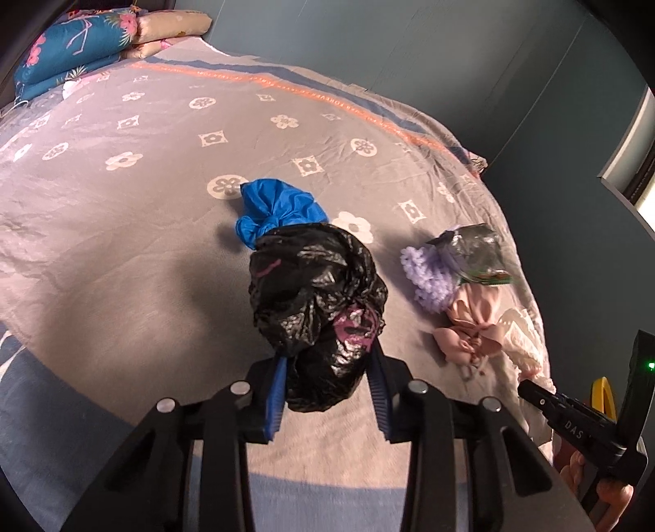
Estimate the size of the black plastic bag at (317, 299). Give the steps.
Real size: about 7.4 cm
Opposite edges: (287, 226), (355, 388)
Size in the image = sqrt((355 - 287)^2 + (388 - 226)^2) = 176 px
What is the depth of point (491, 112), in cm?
100.4
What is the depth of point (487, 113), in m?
1.018
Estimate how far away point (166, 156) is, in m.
0.221
